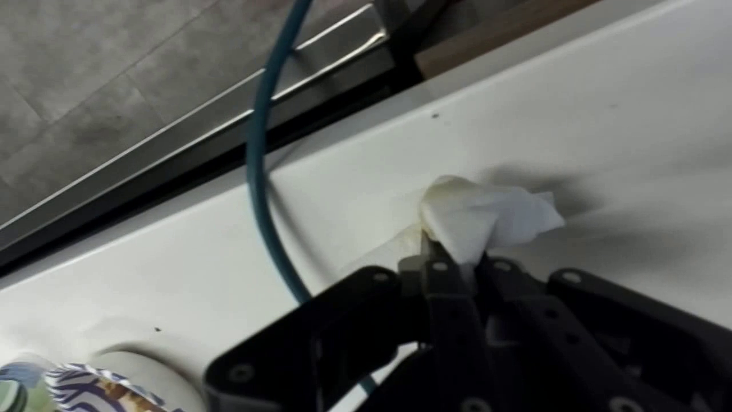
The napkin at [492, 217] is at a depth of 161 mm.
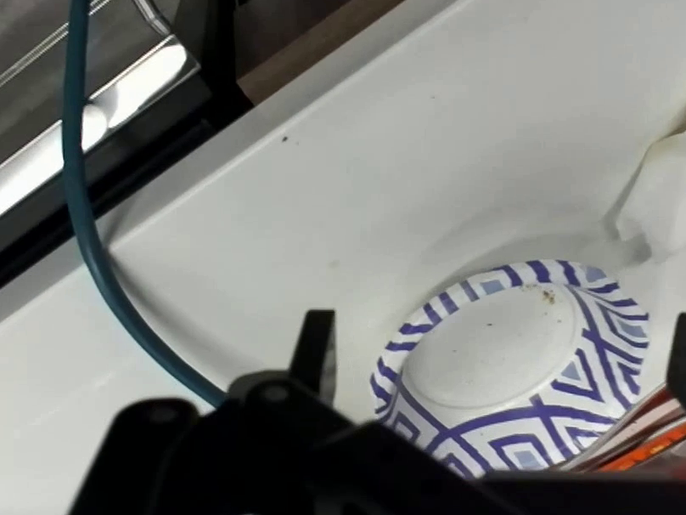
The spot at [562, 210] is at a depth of 303 mm.
